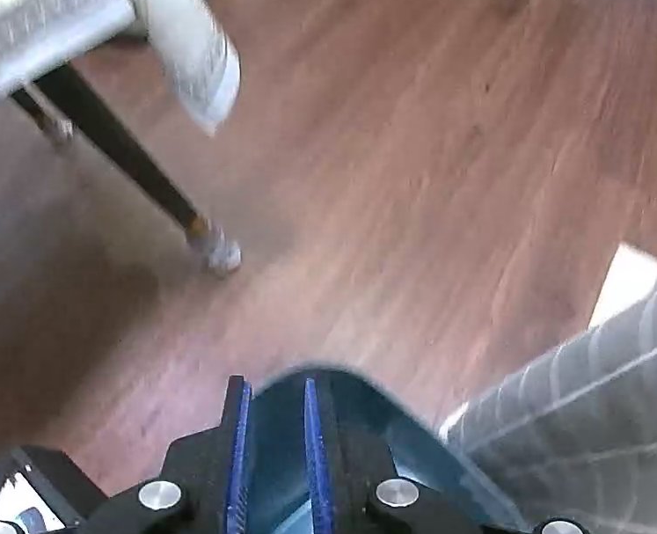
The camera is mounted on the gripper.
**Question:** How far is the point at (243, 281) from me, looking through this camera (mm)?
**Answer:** 756 mm.

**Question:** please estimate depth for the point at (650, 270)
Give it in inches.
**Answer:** 25.7 in.

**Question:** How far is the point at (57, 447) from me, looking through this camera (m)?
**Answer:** 0.653 m.

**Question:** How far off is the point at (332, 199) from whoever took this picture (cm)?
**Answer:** 81.0 cm.

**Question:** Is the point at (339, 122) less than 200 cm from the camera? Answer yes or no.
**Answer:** Yes.

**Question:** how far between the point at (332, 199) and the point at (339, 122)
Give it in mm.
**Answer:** 169 mm.

